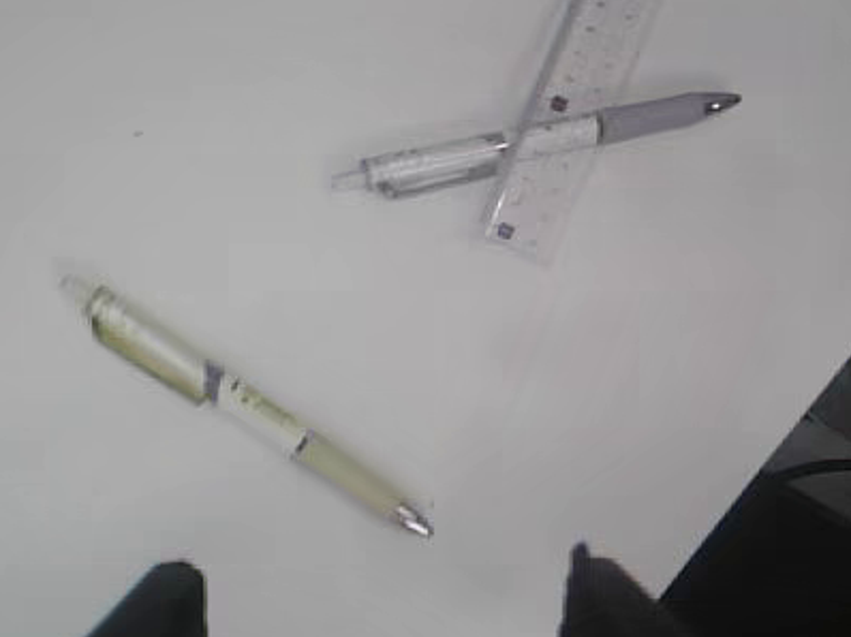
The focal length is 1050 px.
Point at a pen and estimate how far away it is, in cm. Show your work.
Pixel: (120, 323)
Endpoints: (62, 285), (422, 535)
Span in pixels = sqrt((422 - 62)^2 + (535 - 285)^2) = 438 px
True span ≈ 14.7 cm
Distance = focal length * true span / span in pixels = 1050 * 14.7 / 438 = 35.2 cm
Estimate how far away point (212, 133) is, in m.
0.36
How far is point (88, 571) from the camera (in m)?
0.35
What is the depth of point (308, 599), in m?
0.36
